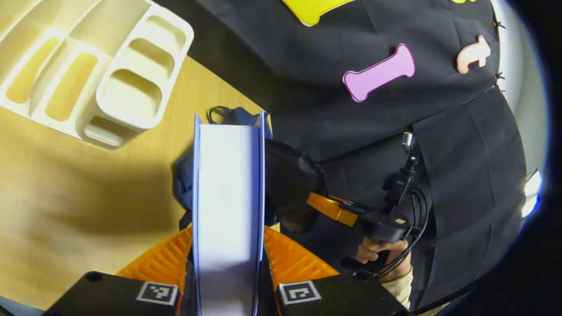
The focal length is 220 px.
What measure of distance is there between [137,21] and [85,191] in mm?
343

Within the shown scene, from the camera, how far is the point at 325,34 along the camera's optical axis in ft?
1.676

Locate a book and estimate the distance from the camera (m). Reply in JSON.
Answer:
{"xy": [229, 216], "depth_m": 0.109}

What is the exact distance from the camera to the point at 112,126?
23.7 cm

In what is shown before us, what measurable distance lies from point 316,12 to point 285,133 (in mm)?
621

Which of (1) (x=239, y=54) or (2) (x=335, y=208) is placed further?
(1) (x=239, y=54)

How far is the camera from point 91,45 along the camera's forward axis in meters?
0.239

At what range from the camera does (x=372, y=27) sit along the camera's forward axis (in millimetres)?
487

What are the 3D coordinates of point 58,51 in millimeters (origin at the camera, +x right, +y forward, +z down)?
(-379, 178, -208)

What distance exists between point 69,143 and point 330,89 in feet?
2.546

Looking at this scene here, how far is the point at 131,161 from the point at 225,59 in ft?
1.340

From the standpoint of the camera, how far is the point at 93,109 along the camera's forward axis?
18.7 cm

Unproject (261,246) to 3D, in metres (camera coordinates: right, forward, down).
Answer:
(-0.008, 0.108, 0.054)

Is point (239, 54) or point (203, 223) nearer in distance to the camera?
point (203, 223)

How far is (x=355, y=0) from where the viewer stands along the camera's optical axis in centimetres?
39.9

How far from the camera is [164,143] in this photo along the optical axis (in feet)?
1.429

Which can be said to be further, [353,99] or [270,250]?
[353,99]

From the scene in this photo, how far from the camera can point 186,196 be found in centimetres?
42.1
